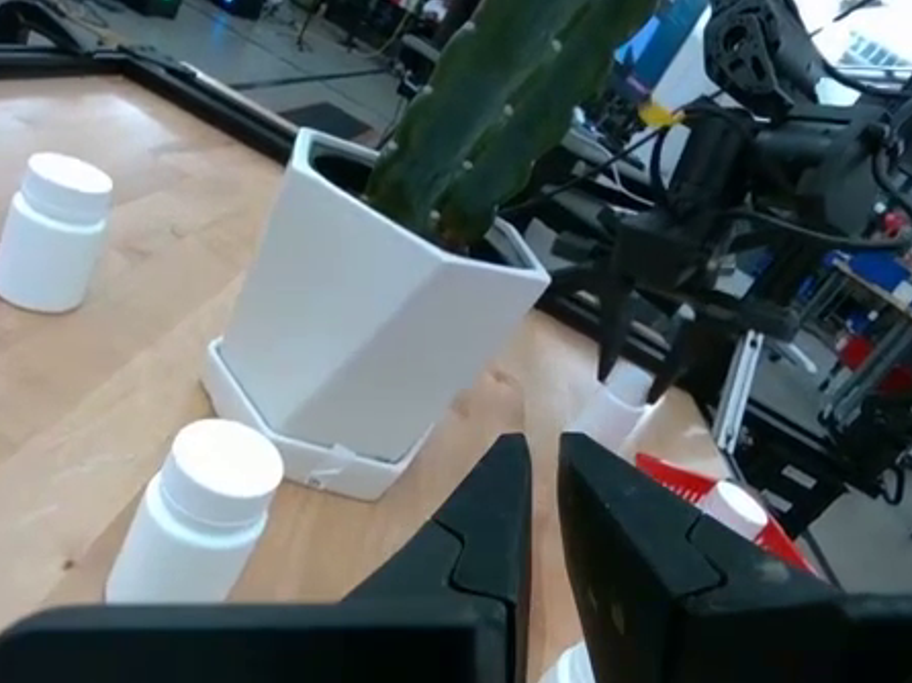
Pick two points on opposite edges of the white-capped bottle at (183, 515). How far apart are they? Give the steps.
True span ≈ 3.9 cm
Edges: (141, 498), (254, 546)
Span in the image = √((254 - 141)² + (546 - 498)²) = 123 px
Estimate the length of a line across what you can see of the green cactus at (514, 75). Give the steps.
True span ≈ 6.1 cm
Edges: (457, 34), (570, 115)
Span in the image = √((570 - 457)² + (115 - 34)²) = 139 px
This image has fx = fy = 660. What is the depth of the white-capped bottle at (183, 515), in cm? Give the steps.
Distance from the camera = focal length × true span / span in the image = 660 × 3.9 / 123 = 20.9 cm
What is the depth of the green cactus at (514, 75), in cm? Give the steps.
Distance from the camera = focal length × true span / span in the image = 660 × 6.1 / 139 = 29.0 cm
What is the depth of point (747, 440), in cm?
81.7
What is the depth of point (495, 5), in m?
0.270
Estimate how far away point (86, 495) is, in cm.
25.9
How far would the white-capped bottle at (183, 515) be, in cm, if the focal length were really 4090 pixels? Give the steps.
Distance from the camera = focal length × true span / span in the image = 4090 × 3.9 / 123 = 129.7 cm
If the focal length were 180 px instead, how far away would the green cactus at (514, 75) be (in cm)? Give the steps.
Distance from the camera = focal length × true span / span in the image = 180 × 6.1 / 139 = 7.9 cm
